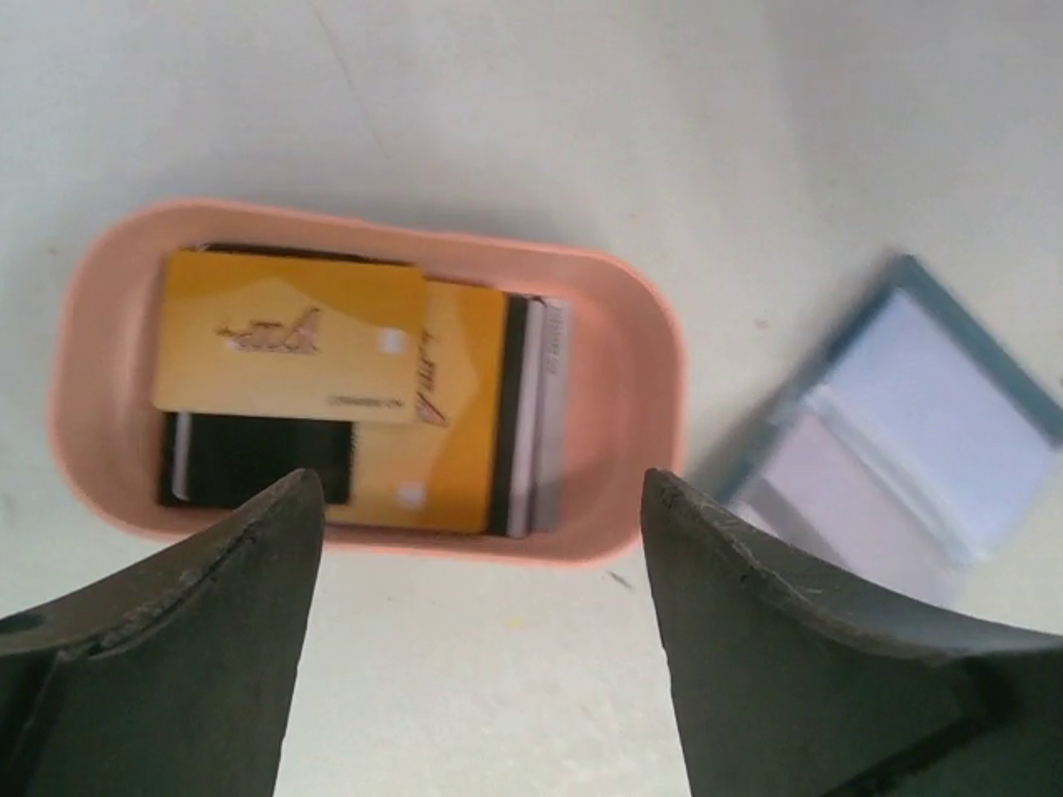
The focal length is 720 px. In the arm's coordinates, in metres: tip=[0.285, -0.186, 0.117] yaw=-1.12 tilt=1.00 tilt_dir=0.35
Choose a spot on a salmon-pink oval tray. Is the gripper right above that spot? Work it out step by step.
Salmon-pink oval tray: pixel (95, 332)
Going straight down, the gripper lands at: (442, 485)
Gap right in the image ≈ -0.111 m
Gap up in the image ≈ 0.049 m
Image right, in the arm's axes = (cos(yaw), sin(yaw)) = (cos(-1.12), sin(-1.12)) = (0.436, -0.900)
Image up, in the arm's axes = (-sin(yaw), cos(yaw)) = (0.900, 0.436)
Move = gap right × image right + gap up × image up = -0.111 × (0.436, -0.900) + 0.049 × (0.900, 0.436) = (-0.004, 0.121) m
Goal = tip + move = (0.285, -0.186) + (-0.004, 0.121) = (0.281, -0.065) m
Length of the move = √((-0.004)² + 0.121²) = 0.121 m
Lined up (within 0.02 m)? 0.121 ≥ 0.02, so no
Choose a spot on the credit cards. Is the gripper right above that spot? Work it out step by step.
Credit cards: pixel (329, 392)
Going straight down, the gripper lands at: (442, 485)
Gap right in the image ≈ -0.038 m
Gap up in the image ≈ 0.032 m
Image right, in the arm's axes = (cos(yaw), sin(yaw)) = (cos(-1.12), sin(-1.12)) = (0.436, -0.900)
Image up, in the arm's axes = (-sin(yaw), cos(yaw)) = (0.900, 0.436)
Move = gap right × image right + gap up × image up = -0.038 × (0.436, -0.900) + 0.032 × (0.900, 0.436) = (0.012, 0.048) m
Goal = tip + move = (0.285, -0.186) + (0.012, 0.048) = (0.297, -0.138) m
Length of the move = √(0.012² + 0.048²) = 0.049 m
Lined up (within 0.02 m)? 0.049 ≥ 0.02, so no
